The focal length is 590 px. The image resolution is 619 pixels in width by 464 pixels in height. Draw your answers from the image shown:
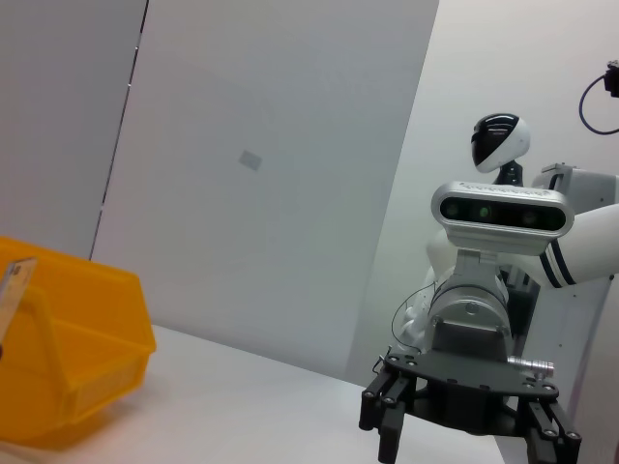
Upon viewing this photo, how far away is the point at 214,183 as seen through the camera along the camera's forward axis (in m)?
0.828

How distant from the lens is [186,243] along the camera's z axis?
0.835 m

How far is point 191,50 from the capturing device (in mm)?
826

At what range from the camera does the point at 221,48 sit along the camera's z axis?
0.821 meters

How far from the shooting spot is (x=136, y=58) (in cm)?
83.3

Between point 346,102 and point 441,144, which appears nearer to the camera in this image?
point 346,102

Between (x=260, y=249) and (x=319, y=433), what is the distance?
0.305 m

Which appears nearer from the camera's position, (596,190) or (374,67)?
(374,67)

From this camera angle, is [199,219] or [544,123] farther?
[544,123]

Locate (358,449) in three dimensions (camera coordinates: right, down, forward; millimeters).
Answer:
(53, 207, 569)

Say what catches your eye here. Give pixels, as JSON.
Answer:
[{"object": "yellow bin", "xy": [69, 367]}]

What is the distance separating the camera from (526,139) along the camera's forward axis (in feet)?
6.378

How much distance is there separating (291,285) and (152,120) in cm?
30.5

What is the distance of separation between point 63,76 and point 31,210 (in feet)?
0.526

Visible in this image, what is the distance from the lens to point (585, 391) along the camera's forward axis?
2080 mm

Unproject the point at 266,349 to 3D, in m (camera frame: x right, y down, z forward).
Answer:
(-0.051, 0.161, 0.825)

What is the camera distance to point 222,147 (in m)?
0.825

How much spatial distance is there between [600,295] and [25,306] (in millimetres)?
1798
